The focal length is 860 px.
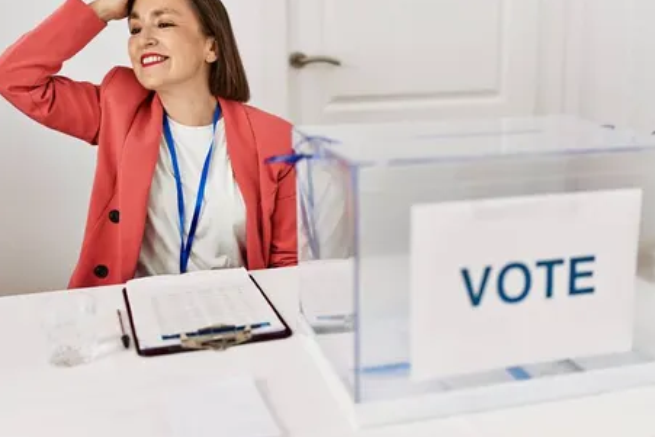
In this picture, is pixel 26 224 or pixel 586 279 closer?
pixel 586 279

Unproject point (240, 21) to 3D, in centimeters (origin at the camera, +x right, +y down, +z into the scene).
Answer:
(-25, -57, 247)

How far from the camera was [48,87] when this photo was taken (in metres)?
1.61

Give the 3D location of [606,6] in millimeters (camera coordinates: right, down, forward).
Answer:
(960, -730, 2899)

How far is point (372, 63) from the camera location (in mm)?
2732

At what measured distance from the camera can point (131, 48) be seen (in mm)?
1579

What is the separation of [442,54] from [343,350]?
2.06 metres

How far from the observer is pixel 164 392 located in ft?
3.02

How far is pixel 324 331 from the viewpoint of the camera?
99 centimetres

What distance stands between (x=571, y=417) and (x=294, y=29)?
76.1 inches

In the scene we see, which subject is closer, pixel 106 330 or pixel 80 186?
pixel 106 330

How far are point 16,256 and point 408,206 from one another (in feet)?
6.06

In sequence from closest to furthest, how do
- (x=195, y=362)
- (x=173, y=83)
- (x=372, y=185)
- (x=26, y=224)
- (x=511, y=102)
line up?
(x=372, y=185)
(x=195, y=362)
(x=173, y=83)
(x=26, y=224)
(x=511, y=102)

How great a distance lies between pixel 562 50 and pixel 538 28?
0.40ft

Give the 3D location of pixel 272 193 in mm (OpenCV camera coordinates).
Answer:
(-102, -46, 1598)

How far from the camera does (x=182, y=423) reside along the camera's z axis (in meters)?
0.85

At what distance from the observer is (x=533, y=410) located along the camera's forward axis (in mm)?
872

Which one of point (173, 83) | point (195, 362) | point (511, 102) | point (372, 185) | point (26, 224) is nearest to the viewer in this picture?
point (372, 185)

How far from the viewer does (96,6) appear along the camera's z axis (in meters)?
1.61

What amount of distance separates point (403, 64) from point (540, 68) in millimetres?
525

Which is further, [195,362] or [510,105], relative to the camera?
[510,105]

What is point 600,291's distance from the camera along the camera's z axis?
34.9 inches

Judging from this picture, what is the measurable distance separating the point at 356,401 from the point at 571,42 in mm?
2370
